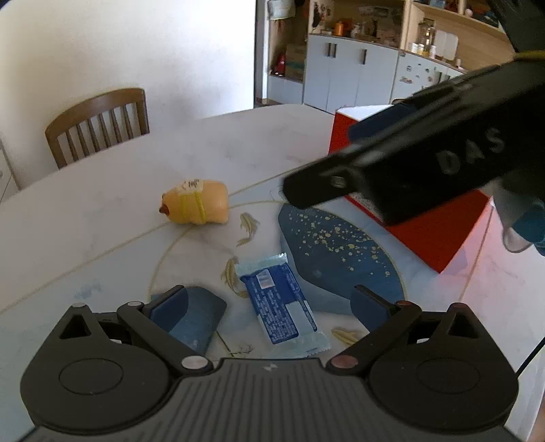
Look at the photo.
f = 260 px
Input: Before grasping, the arm should get the open worktop located at (102, 211) into the image centre. Should the camera yaw left or right?
Output: Left
Input: Suppose a hand passes sideways just in front of the lens, blocking the blue snack packet located at (281, 303) earlier than the open worktop located at (102, 211). From which side, right or left, did it enter?
Output: Right
Input: Assuming the open worktop located at (102, 211) and the blue snack packet located at (281, 303) were identical in real size, which would cover fewer pixels, the blue snack packet located at (281, 303) or the open worktop located at (102, 211)?
Output: The open worktop
Input: To drag the blue snack packet located at (281, 303) away from the yellow pig-shaped toy located at (196, 202), should I pull it rightward in the picture?
Output: Yes
